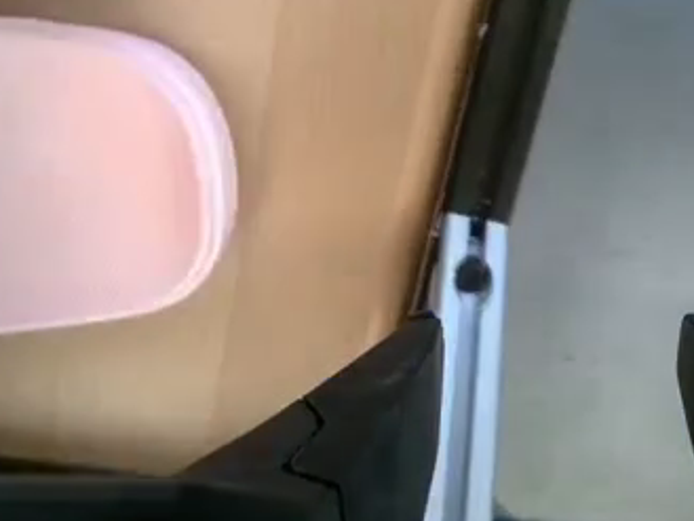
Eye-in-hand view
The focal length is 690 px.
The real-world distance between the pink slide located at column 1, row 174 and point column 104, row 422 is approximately 8.3cm.
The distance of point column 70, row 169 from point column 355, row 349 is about 9.9cm.
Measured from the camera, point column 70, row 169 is 20.9cm away.
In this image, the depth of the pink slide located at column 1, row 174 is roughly 21.1cm.
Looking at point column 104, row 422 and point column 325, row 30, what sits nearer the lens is point column 325, row 30.
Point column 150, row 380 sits 23.4cm from the camera.
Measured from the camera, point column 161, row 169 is 20.8cm away.
